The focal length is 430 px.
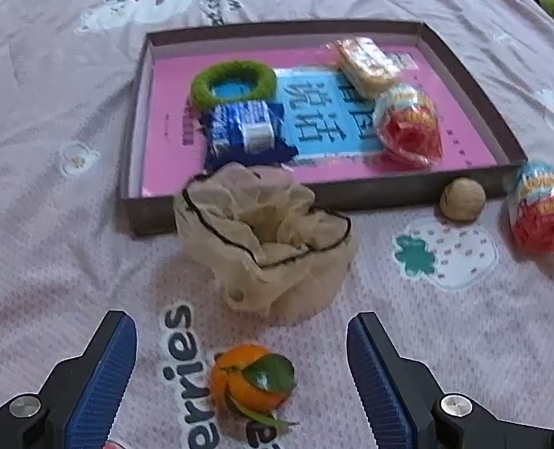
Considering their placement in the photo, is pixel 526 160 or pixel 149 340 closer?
pixel 149 340

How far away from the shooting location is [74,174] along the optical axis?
0.303m

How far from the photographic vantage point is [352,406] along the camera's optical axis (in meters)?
0.207

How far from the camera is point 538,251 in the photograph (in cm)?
27.2

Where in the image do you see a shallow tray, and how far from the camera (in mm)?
(138, 174), 306 mm

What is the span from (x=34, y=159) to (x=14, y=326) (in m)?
0.152

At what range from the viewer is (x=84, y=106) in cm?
35.8

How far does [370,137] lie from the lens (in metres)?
0.345

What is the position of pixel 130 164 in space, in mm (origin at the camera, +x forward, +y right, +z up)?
(299, -105, 43)

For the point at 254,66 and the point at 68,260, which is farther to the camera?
the point at 254,66

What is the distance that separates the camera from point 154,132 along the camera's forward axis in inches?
13.47

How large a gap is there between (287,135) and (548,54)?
15.63 inches

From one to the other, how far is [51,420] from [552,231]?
0.956 ft

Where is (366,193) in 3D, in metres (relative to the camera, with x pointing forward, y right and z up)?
(0.288, 0.060, 0.020)

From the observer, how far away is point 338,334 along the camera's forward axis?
235mm

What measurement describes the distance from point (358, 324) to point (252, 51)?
368 mm

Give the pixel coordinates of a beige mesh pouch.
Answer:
(266, 247)

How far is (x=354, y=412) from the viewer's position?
20.5 centimetres

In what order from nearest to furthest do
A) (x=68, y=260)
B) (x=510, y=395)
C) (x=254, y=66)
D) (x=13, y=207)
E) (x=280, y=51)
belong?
1. (x=510, y=395)
2. (x=68, y=260)
3. (x=13, y=207)
4. (x=254, y=66)
5. (x=280, y=51)
